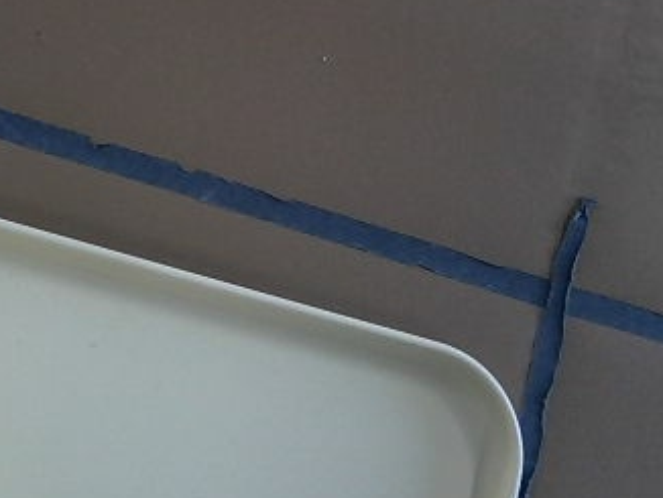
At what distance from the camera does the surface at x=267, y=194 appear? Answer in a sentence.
The range from the camera to the surface at x=267, y=194 is 32.0 centimeters.
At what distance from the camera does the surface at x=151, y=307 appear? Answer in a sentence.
The range from the camera to the surface at x=151, y=307 is 30.5 centimeters.
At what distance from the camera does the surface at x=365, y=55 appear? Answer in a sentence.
The range from the camera to the surface at x=365, y=55 is 33.3 centimeters.
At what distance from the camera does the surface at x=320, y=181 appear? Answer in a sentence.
The range from the camera to the surface at x=320, y=181 is 32.4 centimeters.
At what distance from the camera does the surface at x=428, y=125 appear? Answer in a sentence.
The range from the camera to the surface at x=428, y=125 is 33.4 centimeters.
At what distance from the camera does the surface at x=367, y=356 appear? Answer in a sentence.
The range from the camera to the surface at x=367, y=356 is 31.4 centimeters.
